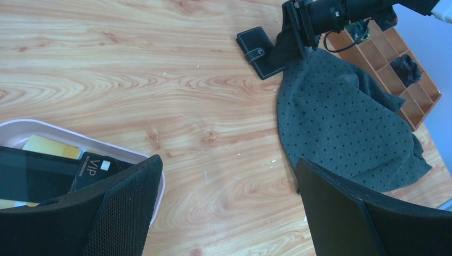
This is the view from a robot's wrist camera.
Is the separation between the card holder at (253,40) and the tool tip below 17 cm?
Answer: no
What lateral offset do the fingertips have to make up to be aligned with the pinkish tray at (17,129) in centimeters? A rough figure will do.
Answer: left by 24 cm
Measure how far the black card at (99,166) is from the gripper's fingertips. In centimeters, please. A rough figure will do.
Answer: 21 cm
Forward gap along the tool axis between gripper tips and the pinkish tray at (17,129) in centimeters? A rough figure will do.
Answer: 8 cm
